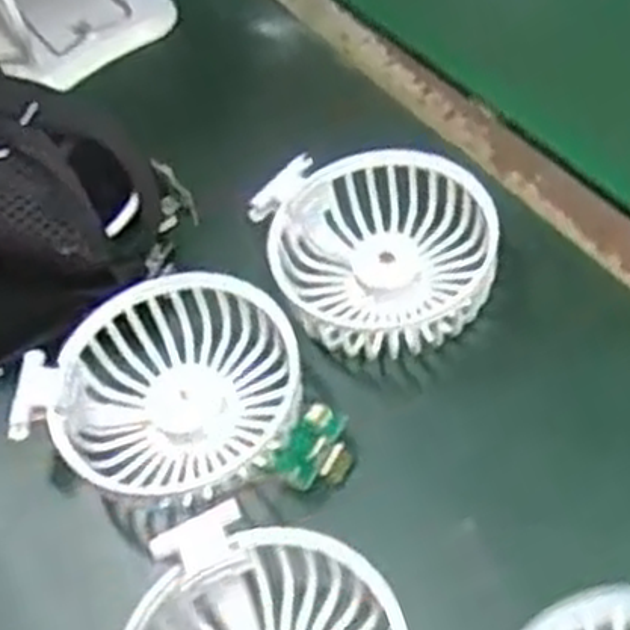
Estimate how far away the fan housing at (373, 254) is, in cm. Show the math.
Edge pixels: (250, 216), (498, 216)
Actual size ≈ 10.0 cm
Size in the image = 498 − 250 = 248 px
Focal length ≈ 1070 px
Depth = focal length × actual size / size in the image = 1070 × 10.0 / 248 = 43.1 cm
